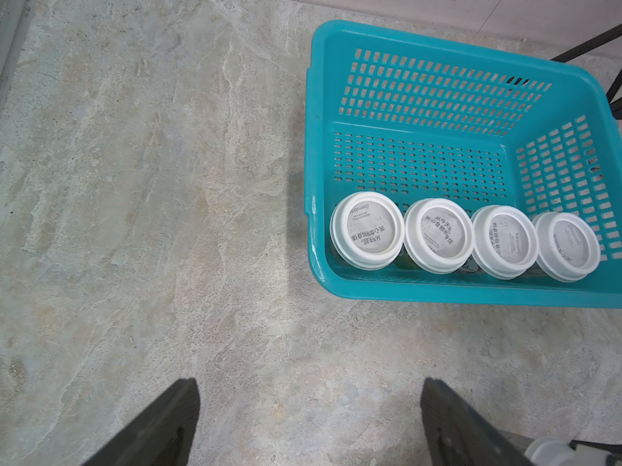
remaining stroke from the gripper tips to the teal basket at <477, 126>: 0.335 m
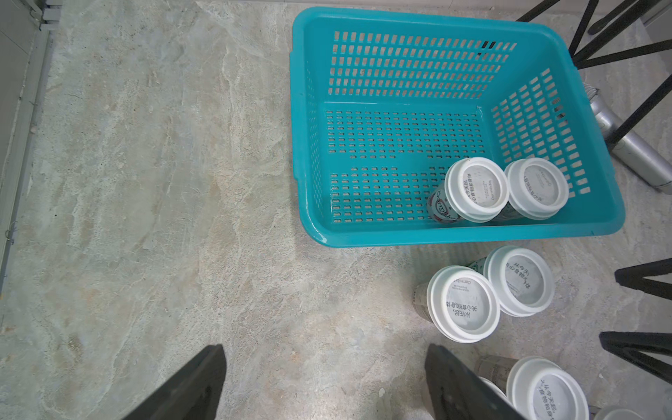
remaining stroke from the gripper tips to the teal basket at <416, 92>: 0.338 m
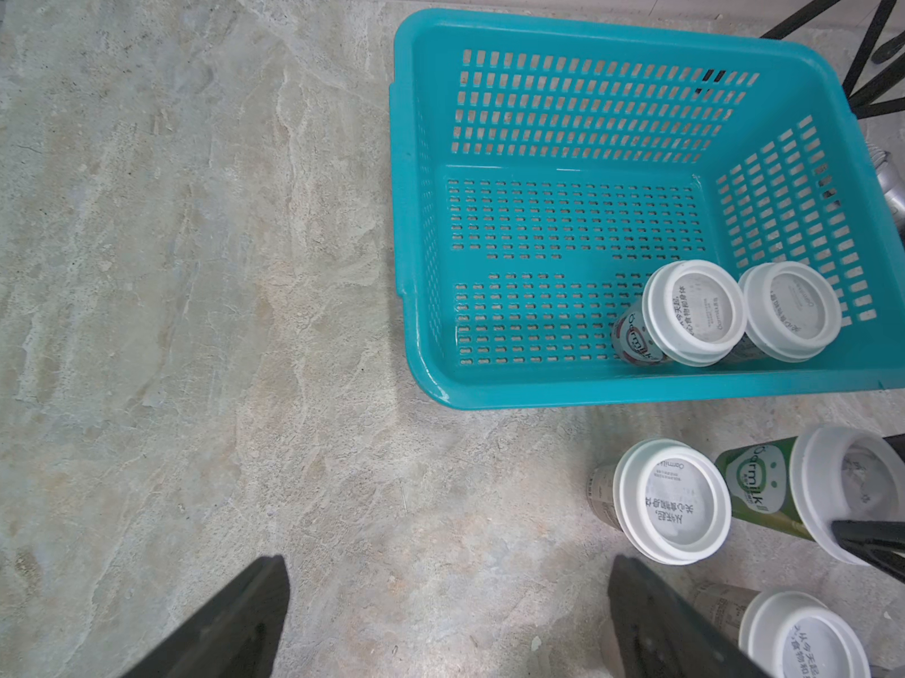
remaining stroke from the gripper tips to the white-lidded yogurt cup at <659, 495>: 0.113 m
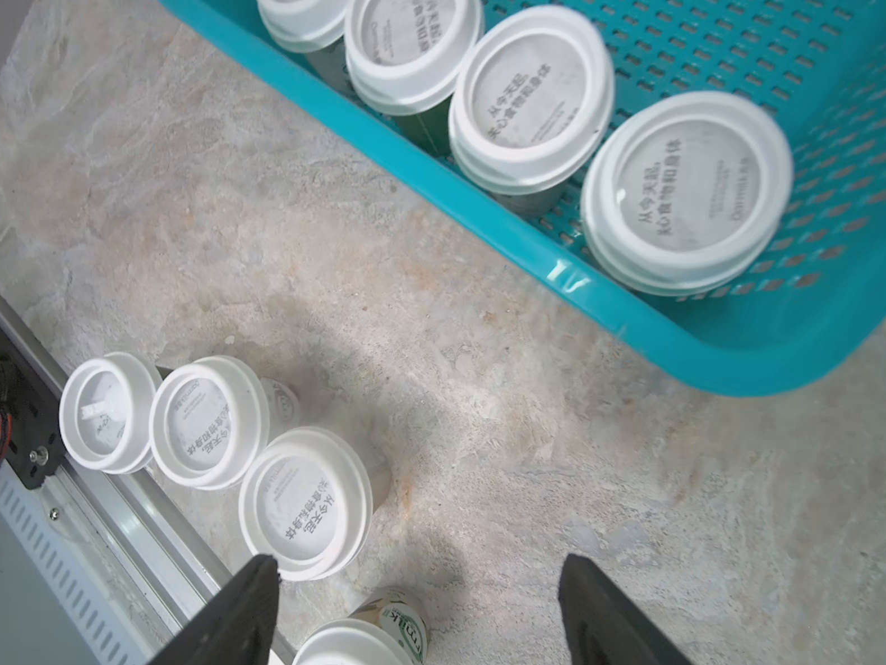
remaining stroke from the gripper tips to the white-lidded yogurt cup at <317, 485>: 0.082 m
